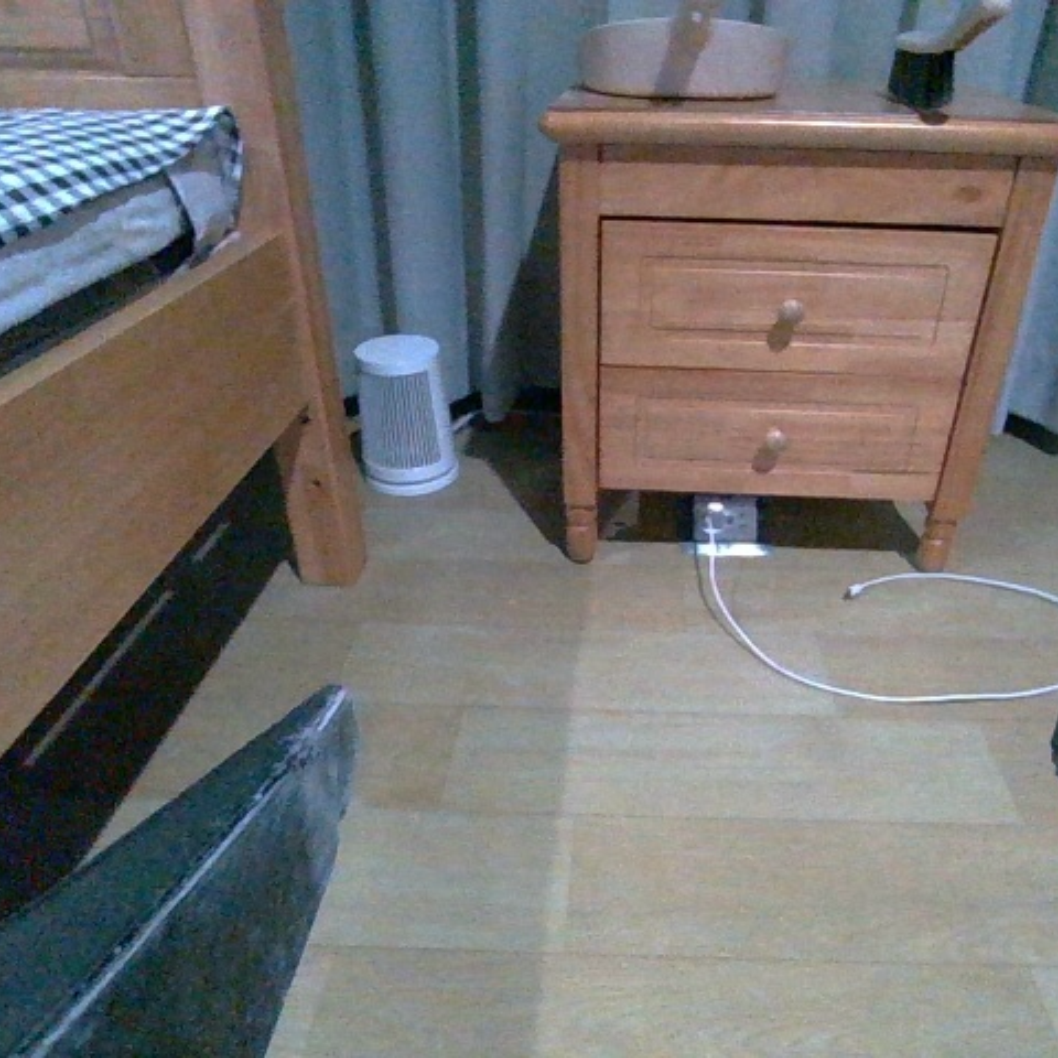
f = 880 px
(1) Is the small white ribbed appliance at x=402, y=411's width under 300 millimetres?
a: No
b: Yes
Solution: b
(2) Which one is less deep in the scene, the dustpan at x=924, y=80 or the wooden bed at x=76, y=422?
a: the dustpan
b: the wooden bed
Solution: b
(3) What's the span of the small white ribbed appliance at x=402, y=411 along its longest direction?
a: 91 millimetres
b: 60 millimetres
c: 208 millimetres
d: 138 millimetres
Solution: c
(4) How far off is the small white ribbed appliance at x=402, y=411 from whoever took this picture?
a: 1125 millimetres
b: 11037 millimetres
c: 2408 millimetres
d: 5155 millimetres
Solution: a
(5) Please estimate how far the small white ribbed appliance at x=402, y=411 lies from the wooden bed at x=76, y=422.
a: 1248 millimetres
b: 625 millimetres
Solution: b
